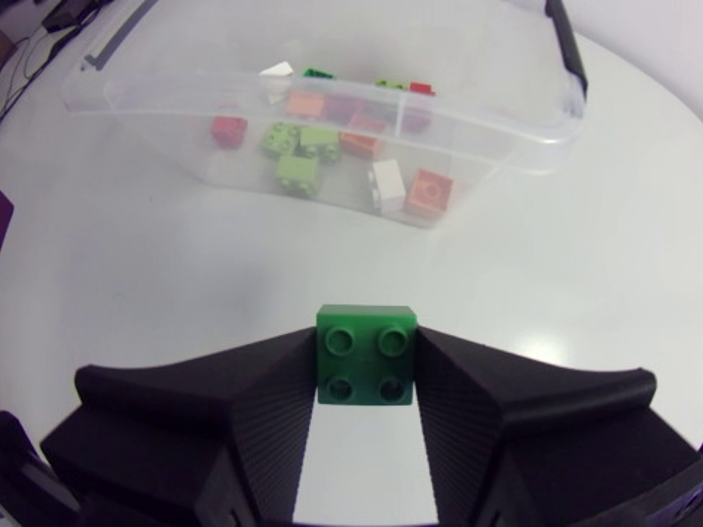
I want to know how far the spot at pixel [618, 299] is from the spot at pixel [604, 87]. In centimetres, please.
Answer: Taking depth into account, the spot at pixel [618, 299] and the spot at pixel [604, 87] are 28.5 cm apart.
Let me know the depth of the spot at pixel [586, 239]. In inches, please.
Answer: The spot at pixel [586, 239] appears at a camera distance of 10.2 in.
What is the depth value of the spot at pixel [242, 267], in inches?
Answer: Relative to the camera, the spot at pixel [242, 267] sits at a depth of 10.8 in.
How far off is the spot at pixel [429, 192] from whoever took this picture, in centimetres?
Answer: From the viewpoint of this photo, the spot at pixel [429, 192] is 19.0 cm away.
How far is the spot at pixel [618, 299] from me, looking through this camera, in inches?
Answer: The estimated depth of the spot at pixel [618, 299] from the camera is 9.6 in.
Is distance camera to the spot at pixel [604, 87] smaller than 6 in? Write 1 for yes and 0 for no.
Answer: 0
